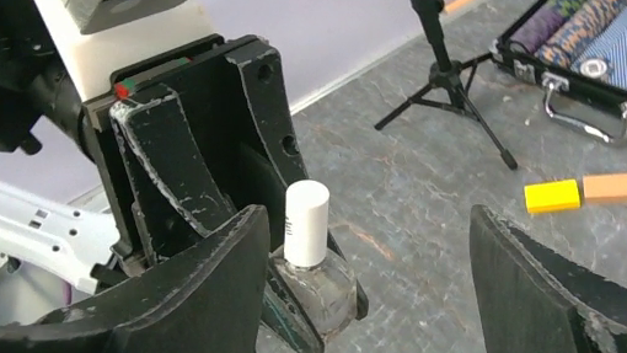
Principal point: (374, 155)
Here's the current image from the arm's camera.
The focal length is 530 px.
Question: What are the camera-frame x, y, z coordinates of the small bottle, in centimetres? The axes are x right, y down, z forward.
Answer: (-2.2, 4.7, 21.0)

